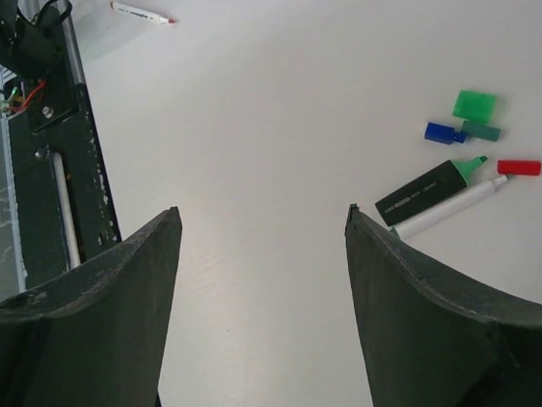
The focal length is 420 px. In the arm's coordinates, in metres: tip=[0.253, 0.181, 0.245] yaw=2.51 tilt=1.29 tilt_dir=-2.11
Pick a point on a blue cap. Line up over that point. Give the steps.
Blue cap: at (439, 132)
Spot straight below the gripper: (349, 290)
Offset right in the image: about 0.091 m
Offset up in the image: about 0.128 m
Image right, in the arm's axes = (cos(yaw), sin(yaw)) = (cos(2.51), sin(2.51)) = (-0.807, 0.590)
Image up, in the arm's axes = (-sin(yaw), cos(yaw)) = (-0.590, -0.807)
Move = offset right * image right + offset up * image up = 0.091 * (-0.807, 0.590) + 0.128 * (-0.590, -0.807) = (-0.149, -0.050) m
Target = tip + move = (0.253, 0.181) + (-0.149, -0.050) = (0.104, 0.131) m
Distance to move = sqrt((-0.149)^2 + (-0.050)^2) = 0.157 m
Lined up already (within 0.02 m)? 0.157 >= 0.02, so no
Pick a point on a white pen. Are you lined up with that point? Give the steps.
White pen: at (418, 223)
Spot straight below the gripper: (349, 290)
Offset right in the image: about 0.063 m
Offset up in the image: about 0.051 m
Image right, in the arm's axes = (cos(yaw), sin(yaw)) = (cos(2.51), sin(2.51)) = (-0.807, 0.590)
Image up, in the arm's axes = (-sin(yaw), cos(yaw)) = (-0.590, -0.807)
Move = offset right * image right + offset up * image up = 0.063 * (-0.807, 0.590) + 0.051 * (-0.590, -0.807) = (-0.081, -0.004) m
Target = tip + move = (0.253, 0.181) + (-0.081, -0.004) = (0.172, 0.177) m
Distance to move = sqrt((-0.081)^2 + (-0.004)^2) = 0.081 m
Lined up (within 0.02 m)? 0.081 >= 0.02, so no
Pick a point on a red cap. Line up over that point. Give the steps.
Red cap: at (511, 167)
Spot straight below the gripper: (349, 290)
Offset right in the image: about 0.140 m
Offset up in the image: about 0.091 m
Image right, in the arm's axes = (cos(yaw), sin(yaw)) = (cos(2.51), sin(2.51)) = (-0.807, 0.590)
Image up, in the arm's axes = (-sin(yaw), cos(yaw)) = (-0.590, -0.807)
Move = offset right * image right + offset up * image up = 0.140 * (-0.807, 0.590) + 0.091 * (-0.590, -0.807) = (-0.167, 0.009) m
Target = tip + move = (0.253, 0.181) + (-0.167, 0.009) = (0.086, 0.190) m
Distance to move = sqrt((-0.167)^2 + 0.009^2) = 0.167 m
Lined up already (within 0.02 m)? 0.167 >= 0.02, so no
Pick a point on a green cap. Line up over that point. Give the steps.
Green cap: at (473, 103)
Spot straight below the gripper: (349, 290)
Offset right in the image: about 0.122 m
Offset up in the image: about 0.153 m
Image right, in the arm's axes = (cos(yaw), sin(yaw)) = (cos(2.51), sin(2.51)) = (-0.807, 0.590)
Image up, in the arm's axes = (-sin(yaw), cos(yaw)) = (-0.590, -0.807)
Move = offset right * image right + offset up * image up = 0.122 * (-0.807, 0.590) + 0.153 * (-0.590, -0.807) = (-0.189, -0.051) m
Target = tip + move = (0.253, 0.181) + (-0.189, -0.051) = (0.064, 0.130) m
Distance to move = sqrt((-0.189)^2 + (-0.051)^2) = 0.196 m
Lined up already (within 0.02 m)? 0.196 >= 0.02, so no
